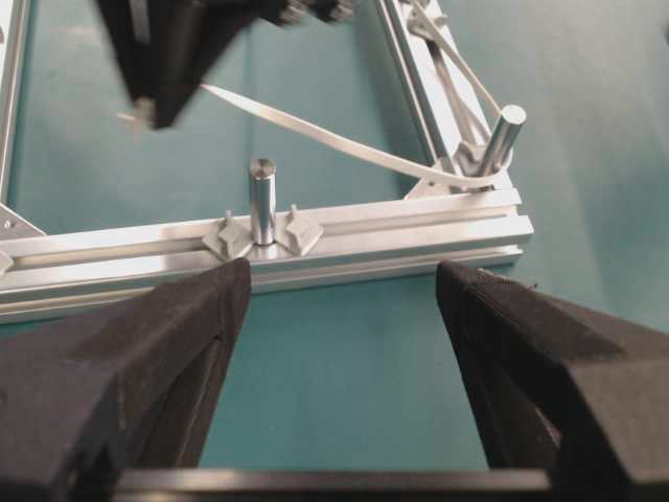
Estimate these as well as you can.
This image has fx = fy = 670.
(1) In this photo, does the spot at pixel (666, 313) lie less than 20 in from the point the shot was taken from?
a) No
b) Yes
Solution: b
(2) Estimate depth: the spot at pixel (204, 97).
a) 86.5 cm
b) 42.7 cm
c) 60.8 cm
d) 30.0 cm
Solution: b
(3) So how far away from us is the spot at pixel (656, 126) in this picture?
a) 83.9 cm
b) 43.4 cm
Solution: b
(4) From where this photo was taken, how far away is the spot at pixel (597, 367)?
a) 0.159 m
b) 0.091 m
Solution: b
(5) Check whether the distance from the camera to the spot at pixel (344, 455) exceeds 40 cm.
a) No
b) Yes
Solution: a
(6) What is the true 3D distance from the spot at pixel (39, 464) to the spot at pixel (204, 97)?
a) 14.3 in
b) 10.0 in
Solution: a
